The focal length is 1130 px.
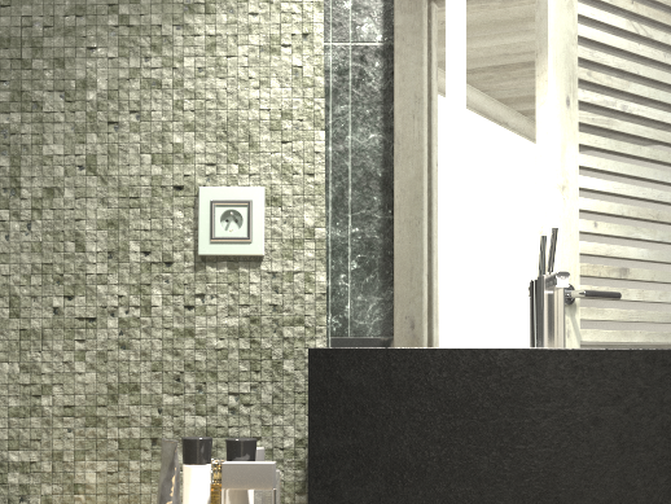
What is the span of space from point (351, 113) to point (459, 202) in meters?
0.27

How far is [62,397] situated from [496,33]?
41.4 inches

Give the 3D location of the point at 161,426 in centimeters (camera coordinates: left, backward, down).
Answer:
(32, -210, 33)

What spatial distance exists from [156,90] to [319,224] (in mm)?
401

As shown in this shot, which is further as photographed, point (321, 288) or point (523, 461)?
point (321, 288)

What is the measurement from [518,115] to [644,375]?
74 cm

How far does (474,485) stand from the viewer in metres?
1.46

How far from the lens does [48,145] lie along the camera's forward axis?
2.16m

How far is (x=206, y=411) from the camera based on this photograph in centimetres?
210

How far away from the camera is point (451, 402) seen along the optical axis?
147 centimetres

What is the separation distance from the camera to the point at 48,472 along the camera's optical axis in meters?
2.10

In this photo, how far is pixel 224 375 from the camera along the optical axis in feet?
6.91

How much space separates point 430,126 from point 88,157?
0.64 metres

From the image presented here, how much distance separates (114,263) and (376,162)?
525 millimetres

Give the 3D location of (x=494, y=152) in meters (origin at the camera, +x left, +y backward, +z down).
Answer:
(-0.29, -2.08, -0.18)

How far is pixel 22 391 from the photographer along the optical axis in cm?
212

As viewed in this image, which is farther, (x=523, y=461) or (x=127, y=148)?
(x=127, y=148)

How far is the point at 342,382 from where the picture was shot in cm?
148

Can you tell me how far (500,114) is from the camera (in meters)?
2.08

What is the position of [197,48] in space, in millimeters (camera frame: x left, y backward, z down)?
(259, -2166, -383)

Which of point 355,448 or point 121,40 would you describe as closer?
point 355,448
